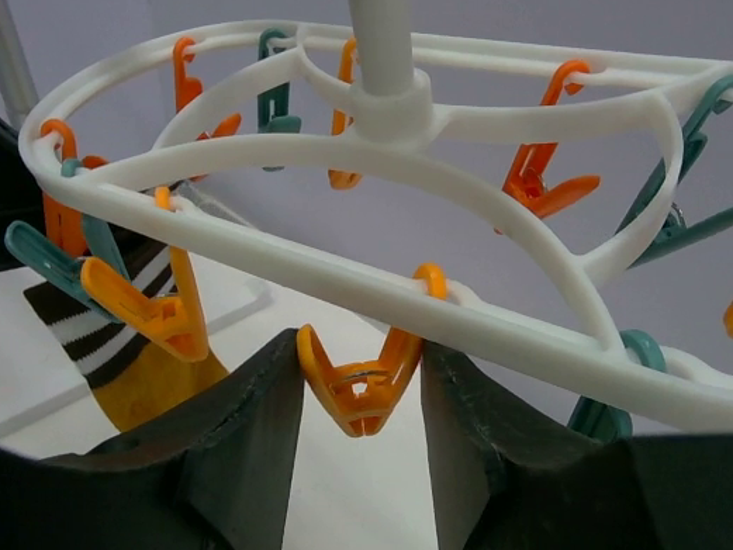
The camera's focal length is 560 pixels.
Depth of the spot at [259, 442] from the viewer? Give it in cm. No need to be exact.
It's roughly 10 centimetres from the lens.
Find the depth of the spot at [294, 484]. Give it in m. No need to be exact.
Around 0.52 metres.
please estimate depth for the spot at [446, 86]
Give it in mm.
Somewhere near 472 millimetres.
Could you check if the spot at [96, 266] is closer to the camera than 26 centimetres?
yes
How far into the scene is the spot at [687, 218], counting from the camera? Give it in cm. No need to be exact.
40 centimetres from the camera.
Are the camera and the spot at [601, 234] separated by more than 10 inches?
yes
